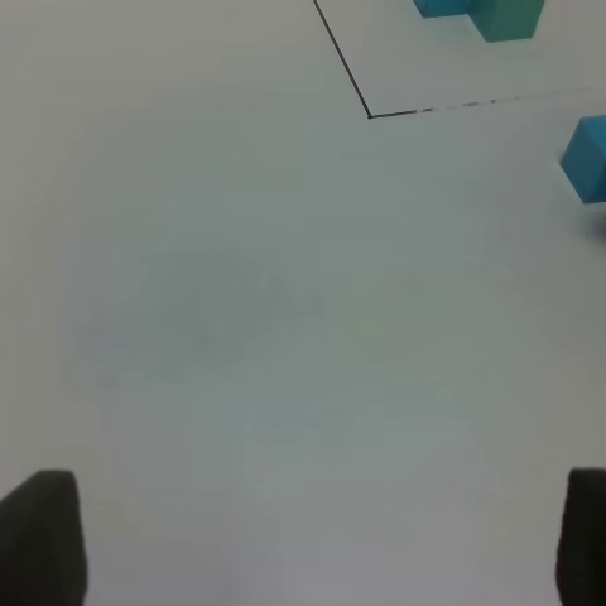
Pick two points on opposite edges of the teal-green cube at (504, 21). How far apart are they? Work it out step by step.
Actual size ~ 4.8 cm
Endpoints: (474, 21), (538, 21)
Apparent size = 538 - 474 = 64 px
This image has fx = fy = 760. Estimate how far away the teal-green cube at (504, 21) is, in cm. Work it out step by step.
Depth = focal length * actual size / apparent size = 760 * 4.8 / 64 = 57.0 cm
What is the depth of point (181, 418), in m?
0.37
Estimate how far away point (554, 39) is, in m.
0.60
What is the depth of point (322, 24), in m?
0.59
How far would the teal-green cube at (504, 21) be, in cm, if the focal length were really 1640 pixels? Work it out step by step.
Depth = focal length * actual size / apparent size = 1640 * 4.8 / 64 = 123.0 cm
